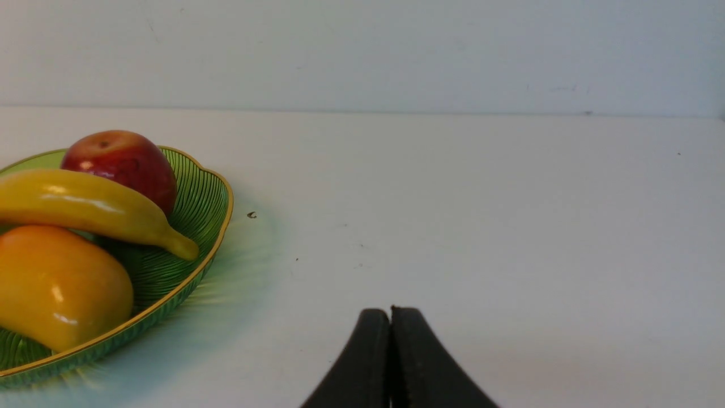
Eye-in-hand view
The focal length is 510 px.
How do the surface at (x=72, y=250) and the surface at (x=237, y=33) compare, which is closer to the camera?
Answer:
the surface at (x=72, y=250)
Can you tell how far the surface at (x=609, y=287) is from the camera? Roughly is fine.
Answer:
about 333 millimetres
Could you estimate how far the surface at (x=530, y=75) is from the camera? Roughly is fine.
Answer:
about 536 millimetres
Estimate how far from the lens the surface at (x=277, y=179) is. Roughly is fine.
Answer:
about 459 millimetres
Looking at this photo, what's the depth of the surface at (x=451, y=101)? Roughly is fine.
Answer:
about 561 millimetres
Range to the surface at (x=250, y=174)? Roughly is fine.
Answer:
about 466 millimetres
